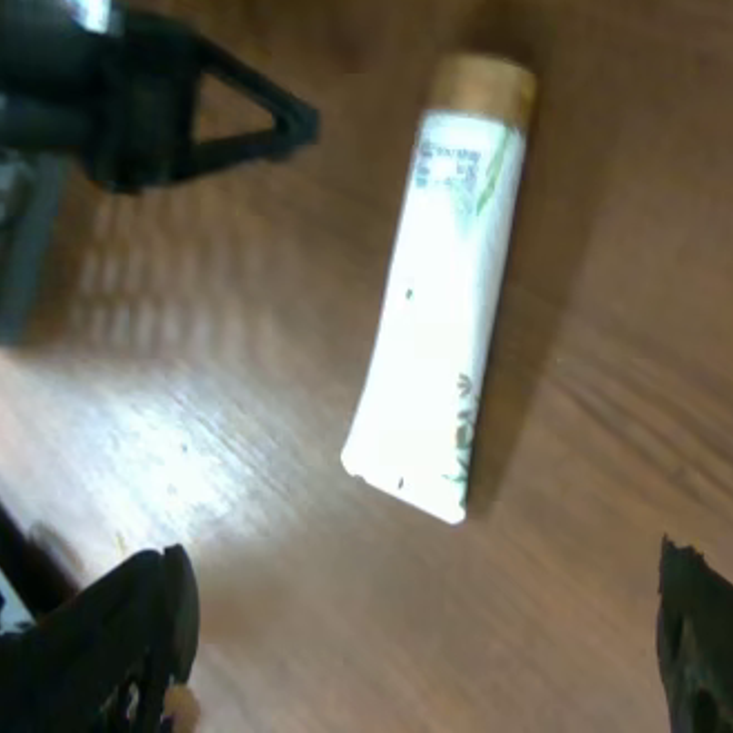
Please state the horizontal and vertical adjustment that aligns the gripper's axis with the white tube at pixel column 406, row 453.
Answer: Left: 0.2 centimetres / down: 12.8 centimetres.
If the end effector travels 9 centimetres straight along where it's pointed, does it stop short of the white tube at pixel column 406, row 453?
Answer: Yes.
